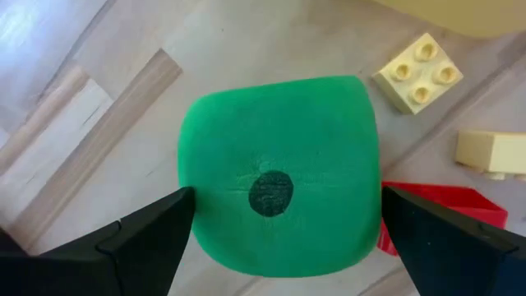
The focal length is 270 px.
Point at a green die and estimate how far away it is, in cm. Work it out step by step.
Location: (279, 178)
Opposite edges: (268, 85), (293, 276)
Span in pixels = √((293 − 268)² + (276 − 85)²) = 193 px
True span ≈ 7.5 cm
Depth = focal length × true span / span in pixels = 270 × 7.5 / 193 = 10.5 cm
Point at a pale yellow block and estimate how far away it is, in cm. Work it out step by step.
Location: (417, 73)
Opposite edges: (399, 54), (435, 99)
Span in pixels = √((435 − 399)² + (99 − 54)²) = 58 px
True span ≈ 3.2 cm
Depth = focal length × true span / span in pixels = 270 × 3.2 / 58 = 14.9 cm
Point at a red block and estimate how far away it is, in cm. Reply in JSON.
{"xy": [448, 196], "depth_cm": 15.3}
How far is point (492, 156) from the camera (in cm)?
13.5
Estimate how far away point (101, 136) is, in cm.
19.7
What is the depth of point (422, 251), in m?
0.083
